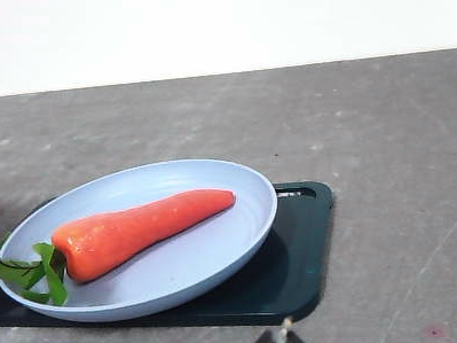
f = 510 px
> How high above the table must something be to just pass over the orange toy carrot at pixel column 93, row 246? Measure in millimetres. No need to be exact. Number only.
47
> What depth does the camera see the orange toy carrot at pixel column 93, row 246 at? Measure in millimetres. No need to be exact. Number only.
340
